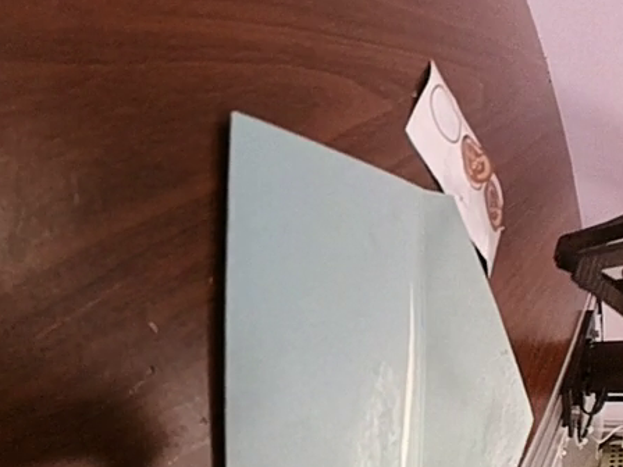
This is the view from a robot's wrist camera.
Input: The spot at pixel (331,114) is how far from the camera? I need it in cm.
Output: 16.8
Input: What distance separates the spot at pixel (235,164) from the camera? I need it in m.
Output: 0.130
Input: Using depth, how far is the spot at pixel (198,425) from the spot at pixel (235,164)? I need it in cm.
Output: 7.2
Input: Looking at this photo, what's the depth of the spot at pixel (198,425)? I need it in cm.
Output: 11.1
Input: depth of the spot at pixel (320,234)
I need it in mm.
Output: 153
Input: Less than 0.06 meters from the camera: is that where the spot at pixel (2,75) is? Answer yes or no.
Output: no
